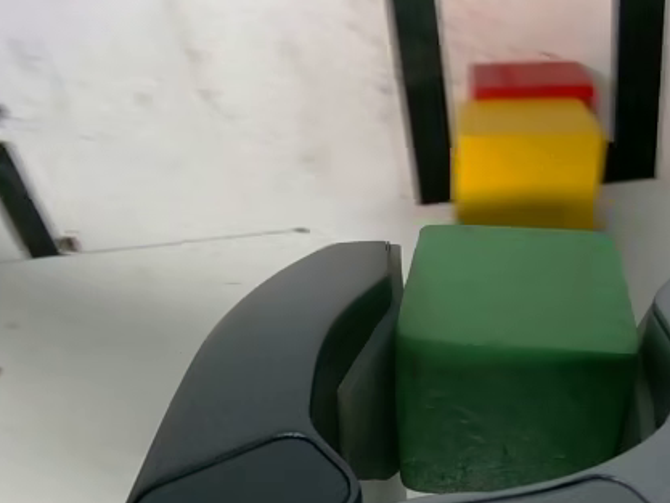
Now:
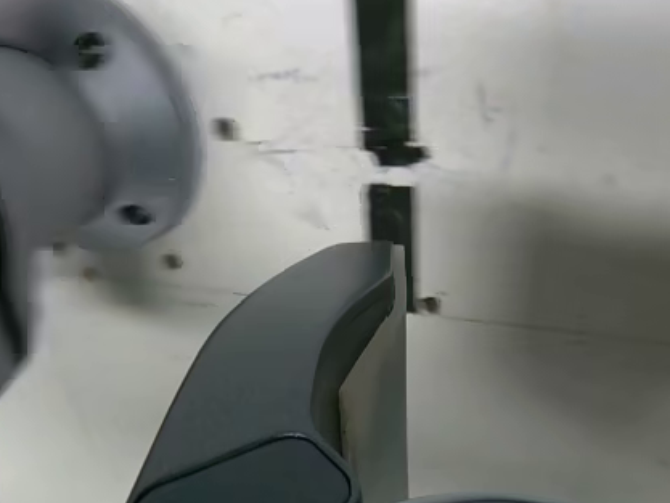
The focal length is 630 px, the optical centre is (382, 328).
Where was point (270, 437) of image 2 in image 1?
on the gripper
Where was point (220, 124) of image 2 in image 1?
out of view
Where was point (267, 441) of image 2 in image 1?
on the gripper
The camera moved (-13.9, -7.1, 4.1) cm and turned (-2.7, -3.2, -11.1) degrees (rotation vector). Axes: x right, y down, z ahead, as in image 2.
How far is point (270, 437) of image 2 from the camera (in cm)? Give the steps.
In image 1: it moves with the camera, so can't triangulate
Depth by eye ≈ 7.6 cm
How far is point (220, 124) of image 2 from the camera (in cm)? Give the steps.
In image 1: out of view, so can't triangulate
Depth by eye ≈ 23.4 cm
